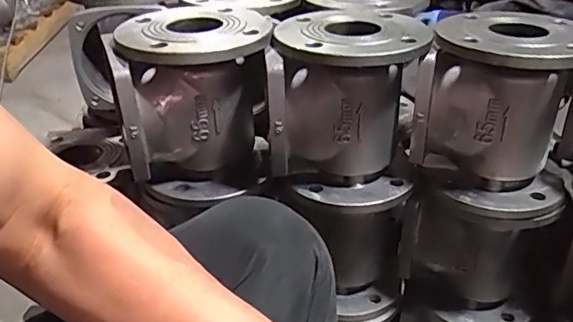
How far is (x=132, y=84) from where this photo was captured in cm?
57.1

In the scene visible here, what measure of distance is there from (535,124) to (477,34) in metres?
0.134

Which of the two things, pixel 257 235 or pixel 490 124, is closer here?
pixel 257 235

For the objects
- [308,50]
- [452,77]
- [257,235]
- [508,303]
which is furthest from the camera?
[508,303]

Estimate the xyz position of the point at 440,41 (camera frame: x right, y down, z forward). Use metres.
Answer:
(0.189, -0.146, 0.631)

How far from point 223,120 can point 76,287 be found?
0.306m

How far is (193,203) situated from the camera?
651mm

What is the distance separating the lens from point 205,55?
1.815ft

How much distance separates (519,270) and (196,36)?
2.020ft

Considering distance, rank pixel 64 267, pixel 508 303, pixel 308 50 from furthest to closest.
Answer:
pixel 508 303 > pixel 308 50 > pixel 64 267

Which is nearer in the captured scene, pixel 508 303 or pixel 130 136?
pixel 130 136

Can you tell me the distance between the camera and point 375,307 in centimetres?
76.7

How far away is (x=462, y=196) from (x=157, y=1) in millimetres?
545

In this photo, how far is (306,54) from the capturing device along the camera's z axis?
1.869 feet

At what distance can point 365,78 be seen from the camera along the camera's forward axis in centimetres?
59.8

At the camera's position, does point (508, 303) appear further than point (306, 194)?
Yes

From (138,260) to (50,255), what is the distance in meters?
0.063

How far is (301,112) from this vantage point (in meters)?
0.629

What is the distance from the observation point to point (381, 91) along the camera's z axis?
0.615 metres

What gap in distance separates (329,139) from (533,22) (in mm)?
332

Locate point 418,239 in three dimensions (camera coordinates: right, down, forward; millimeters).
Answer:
(197, 117, 769)

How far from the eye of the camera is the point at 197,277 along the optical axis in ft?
1.236

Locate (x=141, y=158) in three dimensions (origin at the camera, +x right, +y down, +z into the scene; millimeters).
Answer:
(-172, -3, 624)
